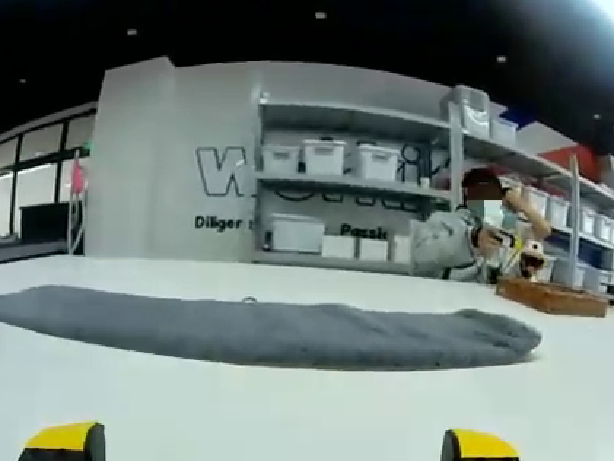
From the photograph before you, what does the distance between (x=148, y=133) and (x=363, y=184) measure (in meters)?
1.995

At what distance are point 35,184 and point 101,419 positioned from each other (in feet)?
15.367

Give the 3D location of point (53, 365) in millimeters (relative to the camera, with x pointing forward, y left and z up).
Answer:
(167, 203, -99)

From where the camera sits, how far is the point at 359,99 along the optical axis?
277.3cm

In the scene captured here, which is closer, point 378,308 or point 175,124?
point 378,308

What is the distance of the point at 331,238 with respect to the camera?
2279 millimetres

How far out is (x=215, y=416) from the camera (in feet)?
0.499

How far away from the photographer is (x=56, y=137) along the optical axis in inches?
120.33

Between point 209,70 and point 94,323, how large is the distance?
3.071m

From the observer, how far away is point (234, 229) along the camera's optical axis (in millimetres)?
2683

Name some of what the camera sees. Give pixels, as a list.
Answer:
- seated person (465, 241)

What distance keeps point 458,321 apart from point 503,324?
2.58 inches

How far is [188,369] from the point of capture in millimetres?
210

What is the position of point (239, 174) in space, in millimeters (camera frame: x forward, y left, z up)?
(2698, 583, 515)

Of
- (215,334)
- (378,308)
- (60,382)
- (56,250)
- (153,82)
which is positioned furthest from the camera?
(153,82)

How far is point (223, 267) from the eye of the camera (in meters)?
0.852

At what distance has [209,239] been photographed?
2670mm

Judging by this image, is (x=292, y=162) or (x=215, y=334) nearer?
(x=215, y=334)
